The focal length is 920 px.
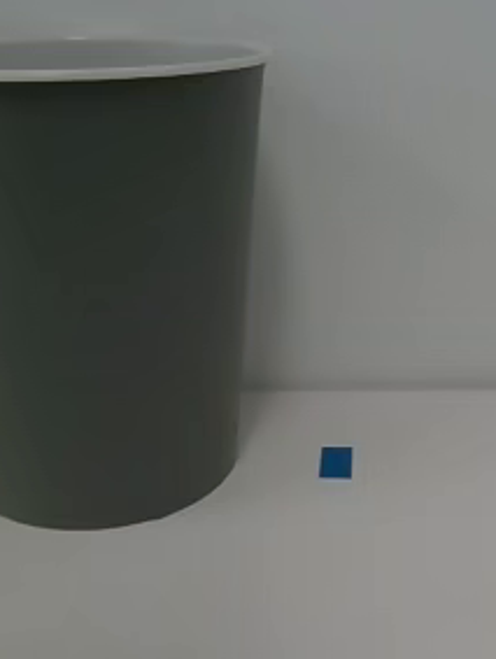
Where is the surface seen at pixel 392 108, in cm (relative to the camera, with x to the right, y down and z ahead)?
(9.0, -13.6, 57.9)

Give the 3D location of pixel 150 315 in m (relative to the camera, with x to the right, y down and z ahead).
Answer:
(-0.046, -0.006, 0.446)

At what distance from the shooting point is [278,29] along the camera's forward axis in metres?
0.565

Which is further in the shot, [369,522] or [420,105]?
[420,105]

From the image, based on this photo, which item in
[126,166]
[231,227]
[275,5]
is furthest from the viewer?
[275,5]

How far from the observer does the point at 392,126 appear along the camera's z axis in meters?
0.583

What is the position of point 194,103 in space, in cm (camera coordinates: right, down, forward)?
(-2.3, -9.7, 41.2)

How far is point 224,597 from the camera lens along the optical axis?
0.426m

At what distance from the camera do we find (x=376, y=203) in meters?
0.602

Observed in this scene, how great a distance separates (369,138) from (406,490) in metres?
0.223

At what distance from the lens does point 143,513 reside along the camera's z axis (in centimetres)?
48.9

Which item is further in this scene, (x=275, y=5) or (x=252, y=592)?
(x=275, y=5)

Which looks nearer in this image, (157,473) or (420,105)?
(157,473)

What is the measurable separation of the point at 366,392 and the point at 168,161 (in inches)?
11.08

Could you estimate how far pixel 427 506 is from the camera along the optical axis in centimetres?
49.5

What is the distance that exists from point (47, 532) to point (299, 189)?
26.8 cm

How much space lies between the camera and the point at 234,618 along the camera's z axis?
0.410 m

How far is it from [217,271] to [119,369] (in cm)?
6.9

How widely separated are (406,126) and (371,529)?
0.843ft

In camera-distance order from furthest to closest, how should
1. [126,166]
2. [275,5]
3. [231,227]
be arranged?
1. [275,5]
2. [231,227]
3. [126,166]

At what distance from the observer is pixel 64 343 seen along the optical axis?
44.0 centimetres

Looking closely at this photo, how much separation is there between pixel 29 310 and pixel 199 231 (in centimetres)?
8.7

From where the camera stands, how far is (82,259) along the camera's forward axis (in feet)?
1.385
